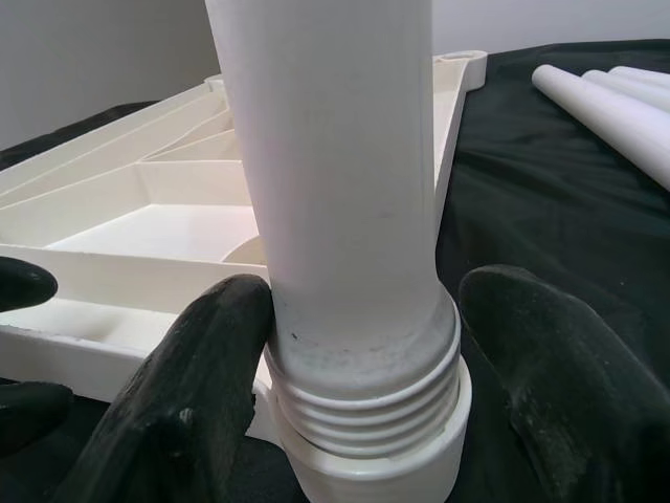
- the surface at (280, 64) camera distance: 6.2 centimetres
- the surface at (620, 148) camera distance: 27.4 centimetres
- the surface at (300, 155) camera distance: 6.7 centimetres
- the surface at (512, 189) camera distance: 25.8 centimetres
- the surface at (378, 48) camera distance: 6.0 centimetres
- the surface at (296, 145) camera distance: 6.6 centimetres
